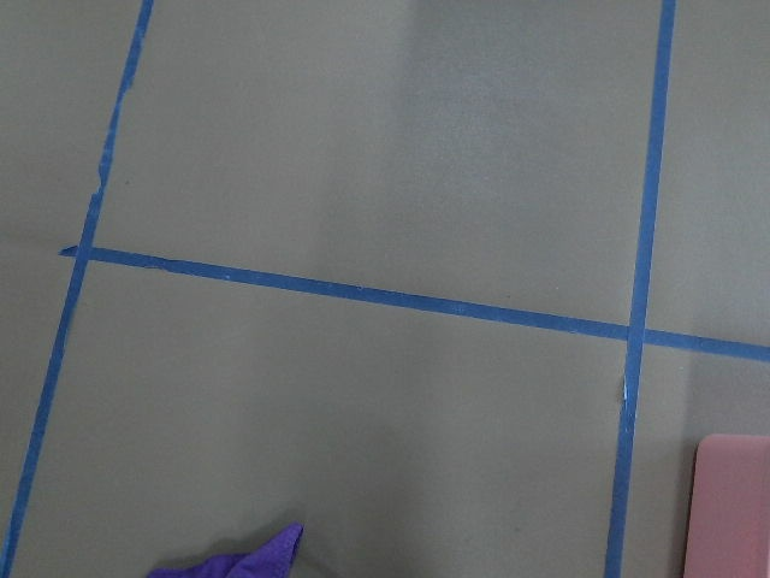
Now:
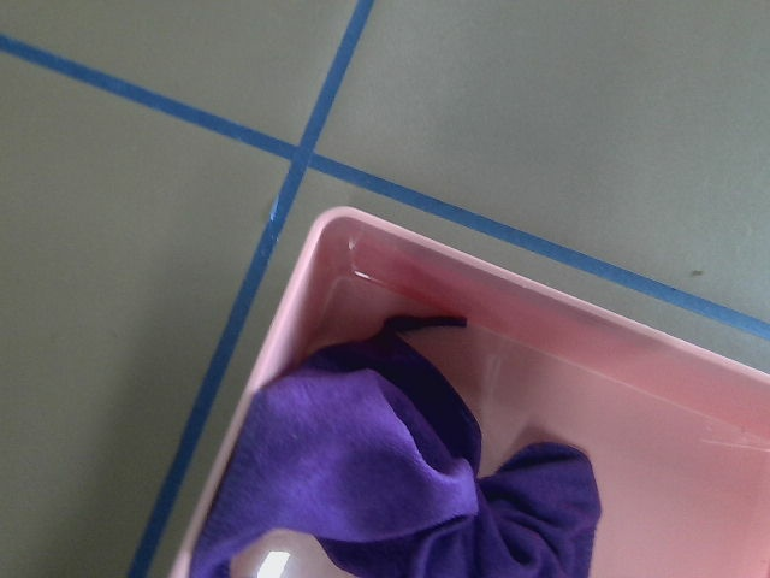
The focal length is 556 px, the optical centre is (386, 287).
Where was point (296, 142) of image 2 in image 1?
[627, 322]
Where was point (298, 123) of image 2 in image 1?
[624, 304]
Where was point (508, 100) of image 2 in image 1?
out of view
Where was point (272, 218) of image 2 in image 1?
[626, 397]
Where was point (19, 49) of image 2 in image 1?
[371, 293]
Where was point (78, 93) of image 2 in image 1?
[429, 320]
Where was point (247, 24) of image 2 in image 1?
[553, 224]
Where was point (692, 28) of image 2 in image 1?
out of view
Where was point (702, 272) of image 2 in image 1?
out of view
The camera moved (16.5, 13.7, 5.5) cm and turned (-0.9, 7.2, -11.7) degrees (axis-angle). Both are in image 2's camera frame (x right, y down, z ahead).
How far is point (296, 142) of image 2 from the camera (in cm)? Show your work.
Match in image 1: (627, 322)
Lens distortion: small
Corrected for the turn = (627, 322) rotated by (0.9, -7.2, 11.7) degrees = (538, 351)
Disparity in x = 538 - 296 = 242 px
Pixels from centre = 538 - 386 = 152 px
Depth = (focal length * move right - pixels from centre * move ahead) / disparity = (556 * 16.5 - 152 * 5.5) / 242 = (9174 - 836) / 242 = 8338 / 242 = 34.5 cm
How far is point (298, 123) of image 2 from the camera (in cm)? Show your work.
Match in image 1: (624, 304)
Lens distortion: small
Corrected for the turn = (624, 304) rotated by (0.9, -7.2, 11.7) degrees = (538, 334)
Disparity in x = 538 - 298 = 240 px
Pixels from centre = 538 - 386 = 152 px
Depth = (focal length * move right - pixels from centre * move ahead) / disparity = (556 * 16.5 - 152 * 5.5) / 240 = (9174 - 836) / 240 = 8338 / 240 = 34.7 cm
